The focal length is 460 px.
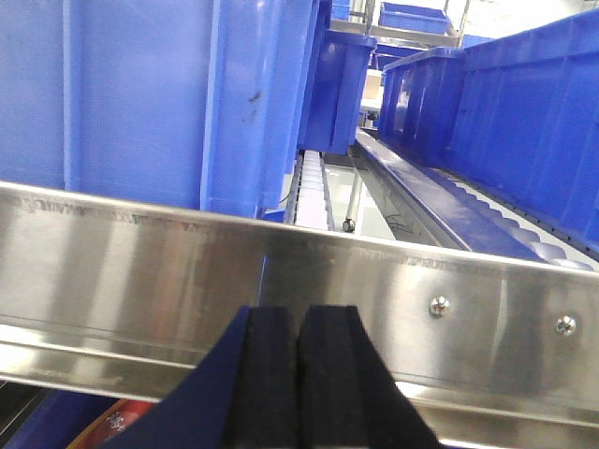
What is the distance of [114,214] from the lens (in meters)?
0.217

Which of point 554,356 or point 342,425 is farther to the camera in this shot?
point 554,356

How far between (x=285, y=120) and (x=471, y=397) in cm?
16.9

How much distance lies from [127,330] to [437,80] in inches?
22.83

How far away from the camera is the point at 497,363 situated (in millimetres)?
219

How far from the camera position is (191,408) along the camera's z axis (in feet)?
0.242

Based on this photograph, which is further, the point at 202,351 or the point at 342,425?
the point at 202,351

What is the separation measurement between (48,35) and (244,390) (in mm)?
199

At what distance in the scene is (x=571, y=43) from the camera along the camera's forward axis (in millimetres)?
362

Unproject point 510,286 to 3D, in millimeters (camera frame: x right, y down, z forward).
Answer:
(102, 38, 213)

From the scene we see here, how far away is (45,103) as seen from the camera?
0.224 metres

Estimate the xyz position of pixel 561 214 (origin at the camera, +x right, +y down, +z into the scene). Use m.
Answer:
(0.208, 0.008, 0.356)

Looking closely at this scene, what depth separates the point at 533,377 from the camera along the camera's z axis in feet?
0.720

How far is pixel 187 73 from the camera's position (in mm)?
216

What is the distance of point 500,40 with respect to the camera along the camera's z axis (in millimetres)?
515

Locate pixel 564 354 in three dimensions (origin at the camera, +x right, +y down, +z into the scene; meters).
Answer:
(0.128, 0.070, 0.217)

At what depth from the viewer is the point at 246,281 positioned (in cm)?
21.9

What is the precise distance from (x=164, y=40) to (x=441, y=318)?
0.181 meters

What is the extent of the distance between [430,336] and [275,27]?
16.1 cm

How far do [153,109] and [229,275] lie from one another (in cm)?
8.8

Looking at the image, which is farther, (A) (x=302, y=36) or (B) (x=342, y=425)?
(A) (x=302, y=36)
